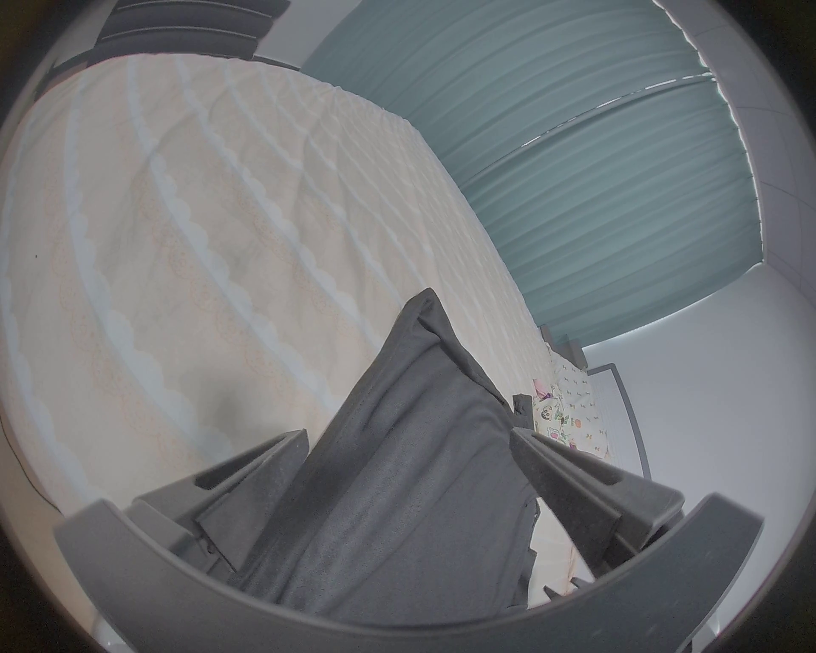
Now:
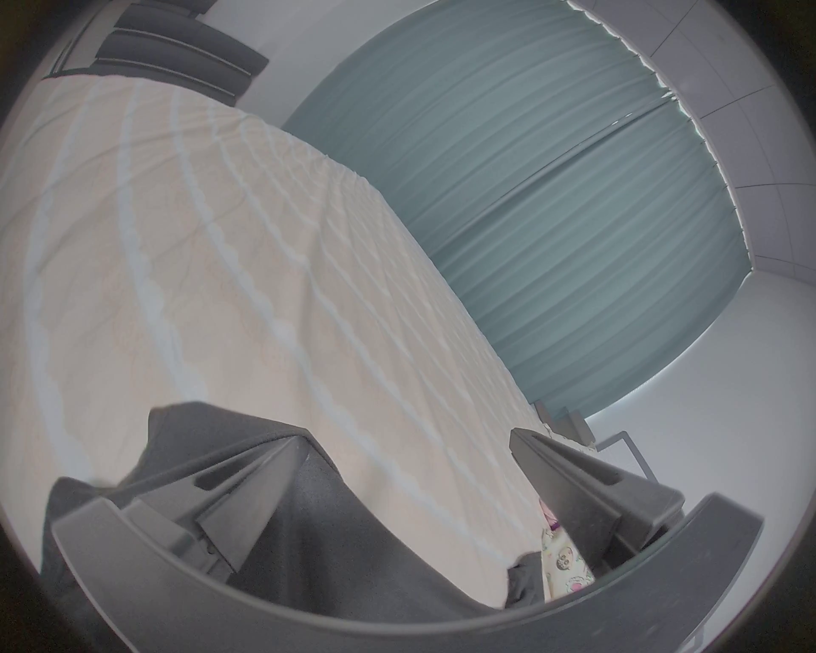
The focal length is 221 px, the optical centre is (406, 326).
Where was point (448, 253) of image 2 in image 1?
[477, 187]
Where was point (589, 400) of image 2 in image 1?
[588, 333]
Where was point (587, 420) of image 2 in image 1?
[583, 349]
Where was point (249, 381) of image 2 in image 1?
[424, 267]
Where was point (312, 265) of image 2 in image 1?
[419, 215]
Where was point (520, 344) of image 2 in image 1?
[533, 273]
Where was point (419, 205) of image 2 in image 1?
[450, 142]
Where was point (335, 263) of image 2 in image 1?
[424, 212]
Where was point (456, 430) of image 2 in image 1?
[486, 310]
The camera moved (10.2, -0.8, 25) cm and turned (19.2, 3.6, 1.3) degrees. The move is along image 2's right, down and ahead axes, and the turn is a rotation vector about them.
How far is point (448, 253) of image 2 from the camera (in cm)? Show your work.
In image 1: (477, 187)
Lens distortion: too large to triangulate
Depth ≈ 127.6 cm
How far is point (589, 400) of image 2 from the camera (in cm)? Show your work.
In image 1: (588, 333)
Lens distortion: too large to triangulate
Depth ≈ 131.5 cm
